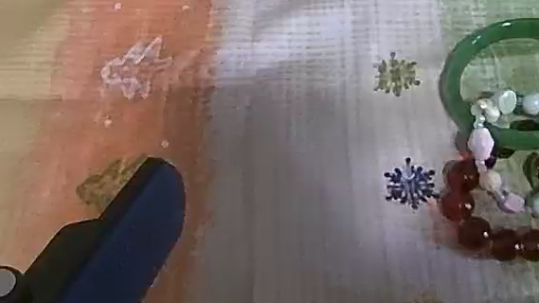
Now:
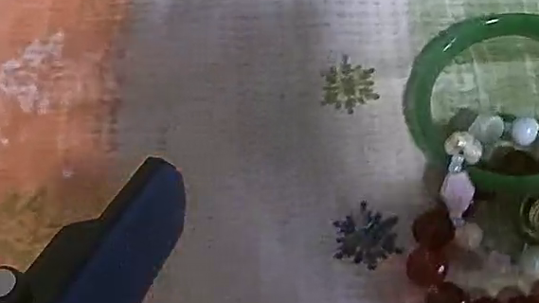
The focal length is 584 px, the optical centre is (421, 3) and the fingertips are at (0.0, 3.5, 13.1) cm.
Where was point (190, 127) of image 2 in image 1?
[269, 105]
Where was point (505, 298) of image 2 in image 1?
[520, 232]
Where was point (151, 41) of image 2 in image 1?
[236, 42]
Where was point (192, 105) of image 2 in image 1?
[270, 89]
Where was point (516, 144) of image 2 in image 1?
[527, 115]
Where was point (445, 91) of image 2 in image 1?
[471, 78]
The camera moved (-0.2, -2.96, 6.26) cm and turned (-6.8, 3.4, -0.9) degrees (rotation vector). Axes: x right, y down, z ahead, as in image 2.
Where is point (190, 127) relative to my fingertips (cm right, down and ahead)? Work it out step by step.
Match in image 1: (269, 105)
Lens distortion: significant, but it mostly cancels in the depth
Corrected for the turn = (269, 105) rotated by (6.8, -3.4, 0.9) degrees = (233, 33)
Shift in y = 33 - 127 = -94 px
Pixels from centre = 33 - 3 = 30 px
Depth = (focal length · move down - pixels from centre · move ahead) / shift = (584 · (-2.96) - 30 · 6.26) / (-94) = (-1728.64 - 187.8) / (-94) = -1916.44 / (-94) = 20.4 cm
Right of the camera ≈ -8.7 cm
Down from the camera ≈ 4.7 cm
From the fingertips = (right, down, depth) - fingertips = (-8.7, 4.7, 20.4) - (0.0, 3.5, 13.1) = (-8.7, 1.2, 7.3) cm
Between the fingers? no
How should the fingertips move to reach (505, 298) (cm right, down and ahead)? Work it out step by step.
Match in image 1: (520, 232)
Lens distortion: too large to triangulate
Depth ≈ 17.3 cm
Right of the camera ≈ 2.8 cm
Down from the camera ≈ 9.7 cm
From the fingertips = (right, down, depth) - fingertips = (2.8, 9.7, 17.3) - (0.0, 3.5, 13.1) = (2.8, 6.2, 4.2) cm
Between the fingers? no
